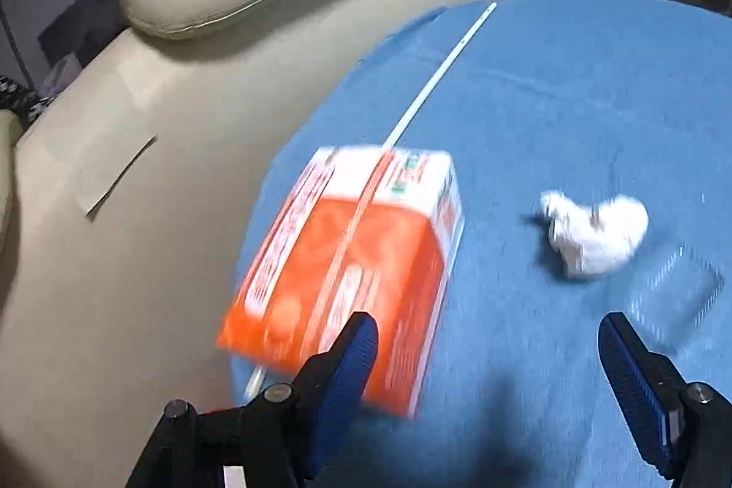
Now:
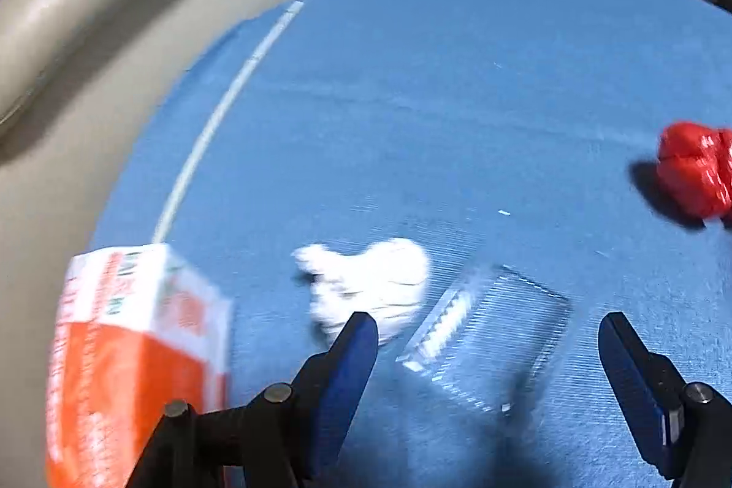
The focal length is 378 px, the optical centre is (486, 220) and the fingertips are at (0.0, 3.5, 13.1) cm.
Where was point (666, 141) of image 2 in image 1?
out of view
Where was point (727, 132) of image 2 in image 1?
out of view
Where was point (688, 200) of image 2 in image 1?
out of view
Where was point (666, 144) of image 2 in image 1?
out of view
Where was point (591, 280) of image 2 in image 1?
out of view
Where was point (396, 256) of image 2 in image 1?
[630, 211]
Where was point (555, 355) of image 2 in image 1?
[710, 316]
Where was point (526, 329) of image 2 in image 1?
[692, 292]
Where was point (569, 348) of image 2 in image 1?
[719, 312]
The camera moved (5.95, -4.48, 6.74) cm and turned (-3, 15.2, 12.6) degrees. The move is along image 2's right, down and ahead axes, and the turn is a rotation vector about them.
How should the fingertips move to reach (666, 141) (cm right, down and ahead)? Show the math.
Match in image 1: out of view, so can't triangulate
Depth ≈ 20.4 cm
Right of the camera ≈ 10.8 cm
Down from the camera ≈ -4.7 cm
Offset = (right, down, depth) - fingertips = (10.8, -4.7, 20.4) - (0.0, 3.5, 13.1) = (10.8, -8.2, 7.3) cm
Between the fingers? no
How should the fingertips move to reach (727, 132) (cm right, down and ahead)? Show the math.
Match in image 1: out of view, so can't triangulate
Depth ≈ 19.8 cm
Right of the camera ≈ 15.2 cm
Down from the camera ≈ -5.6 cm
Offset = (right, down, depth) - fingertips = (15.2, -5.6, 19.8) - (0.0, 3.5, 13.1) = (15.2, -9.1, 6.7) cm
Between the fingers? no
